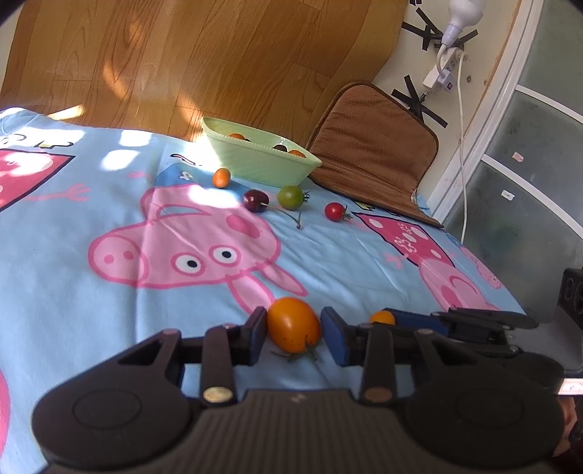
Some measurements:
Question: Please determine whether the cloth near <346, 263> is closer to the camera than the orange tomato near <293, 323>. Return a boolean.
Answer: False

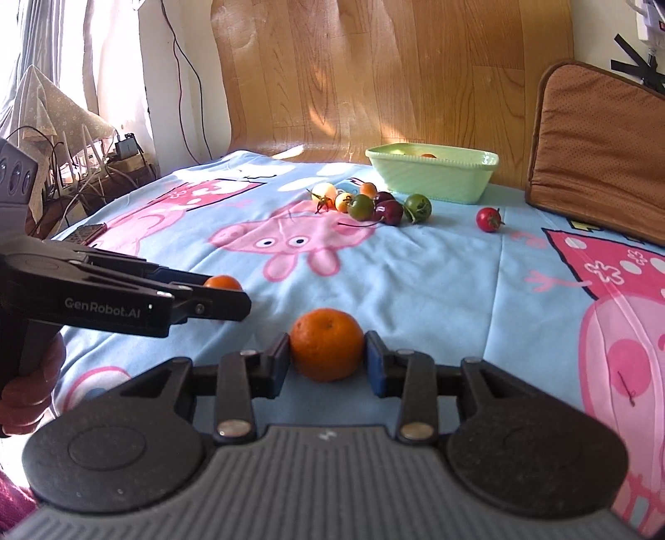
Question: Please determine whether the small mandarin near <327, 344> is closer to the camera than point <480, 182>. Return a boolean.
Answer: True

